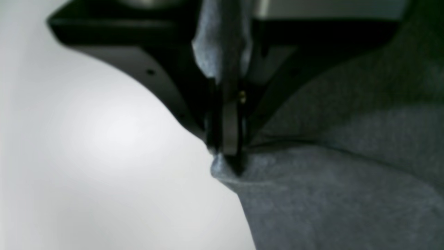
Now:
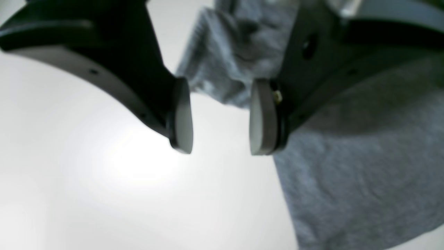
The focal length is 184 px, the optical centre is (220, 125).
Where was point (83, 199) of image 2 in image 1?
[37, 107]
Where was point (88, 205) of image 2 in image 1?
[44, 112]
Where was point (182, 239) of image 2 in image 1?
[165, 134]
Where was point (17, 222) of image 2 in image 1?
out of view
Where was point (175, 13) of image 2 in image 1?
out of view
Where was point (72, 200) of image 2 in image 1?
[24, 110]
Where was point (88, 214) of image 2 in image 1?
[44, 123]
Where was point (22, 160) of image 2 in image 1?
out of view
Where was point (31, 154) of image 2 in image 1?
out of view
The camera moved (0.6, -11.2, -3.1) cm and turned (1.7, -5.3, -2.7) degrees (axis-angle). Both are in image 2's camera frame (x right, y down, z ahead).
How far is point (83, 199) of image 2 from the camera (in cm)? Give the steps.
In image 1: (37, 107)
Lens distortion: small
Without the rotation = (37, 107) rotated by (-1.7, 5.3, 2.7) degrees = (69, 106)
Disparity in y = 106 - 199 = -93 px
Pixels from centre = 106 - 125 = -19 px
Depth = (focal length * move down - pixels from centre * move ahead) / disparity = (184 * (-11.2) - (-19) * (-3.1)) / (-93) = (-2060.8 - 58.9) / (-93) = -2119.7 / (-93) = 22.8 cm
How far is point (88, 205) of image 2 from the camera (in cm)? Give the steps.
In image 1: (44, 112)
Lens distortion: small
Without the rotation = (44, 112) rotated by (-1.7, 5.3, 2.7) degrees = (75, 111)
Disparity in y = 111 - 205 = -94 px
Pixels from centre = 111 - 125 = -14 px
Depth = (focal length * move down - pixels from centre * move ahead) / disparity = (184 * (-11.2) - (-14) * (-3.1)) / (-94) = (-2060.8 - 43.4) / (-94) = -2104.2 / (-94) = 22.4 cm
